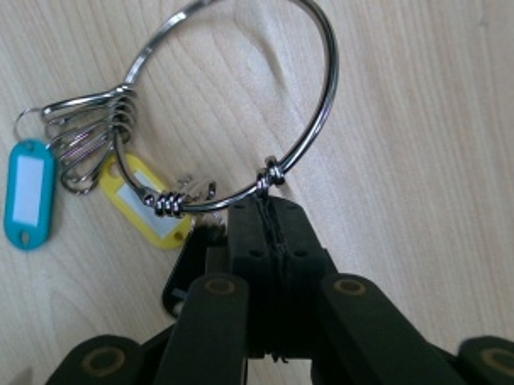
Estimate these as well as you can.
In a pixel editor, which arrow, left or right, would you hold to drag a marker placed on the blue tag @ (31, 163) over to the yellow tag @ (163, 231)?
right
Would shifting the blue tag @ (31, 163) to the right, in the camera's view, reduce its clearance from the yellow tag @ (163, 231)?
yes
